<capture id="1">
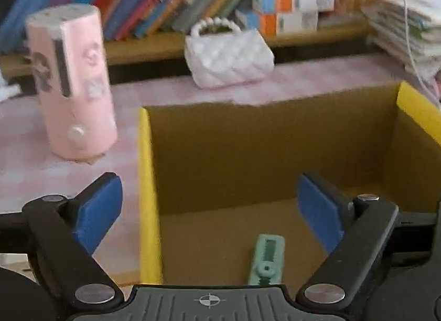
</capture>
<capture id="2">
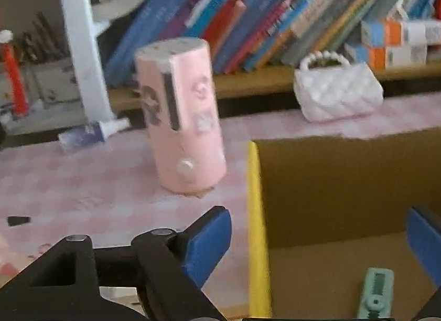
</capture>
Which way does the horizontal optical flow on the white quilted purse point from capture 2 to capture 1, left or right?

Left.

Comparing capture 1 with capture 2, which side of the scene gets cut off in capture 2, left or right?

Right.

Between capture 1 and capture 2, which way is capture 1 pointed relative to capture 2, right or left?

Right.

